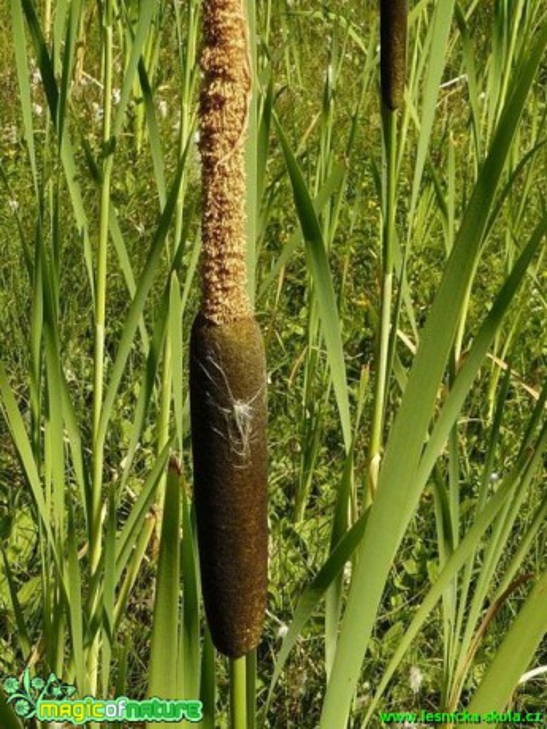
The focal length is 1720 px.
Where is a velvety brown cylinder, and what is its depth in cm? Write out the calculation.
Position in the image: (232, 479)
Edge pixels: (225, 324), (238, 656)
Size in the image = √((238 − 225)² + (656 − 324)²) = 332 px
True size ≈ 16.0 cm
Distance from the camera = focal length × true size / size in the image = 1720 × 16.0 / 332 = 82.9 cm
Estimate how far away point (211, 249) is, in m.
0.780
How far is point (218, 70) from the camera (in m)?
0.769
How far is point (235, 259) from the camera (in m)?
0.781
